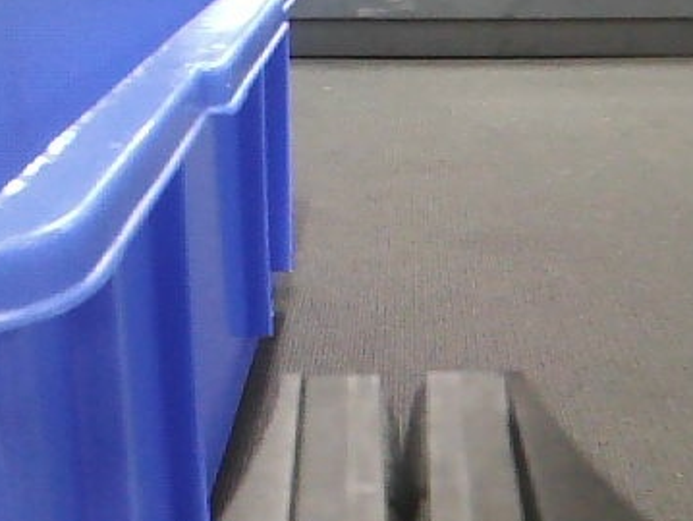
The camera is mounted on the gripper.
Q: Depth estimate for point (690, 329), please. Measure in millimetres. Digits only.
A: 466
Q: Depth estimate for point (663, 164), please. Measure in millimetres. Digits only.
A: 681
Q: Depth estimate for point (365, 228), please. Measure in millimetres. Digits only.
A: 593
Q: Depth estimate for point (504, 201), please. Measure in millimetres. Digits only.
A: 626
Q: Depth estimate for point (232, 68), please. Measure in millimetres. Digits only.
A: 270
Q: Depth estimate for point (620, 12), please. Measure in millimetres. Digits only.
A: 952
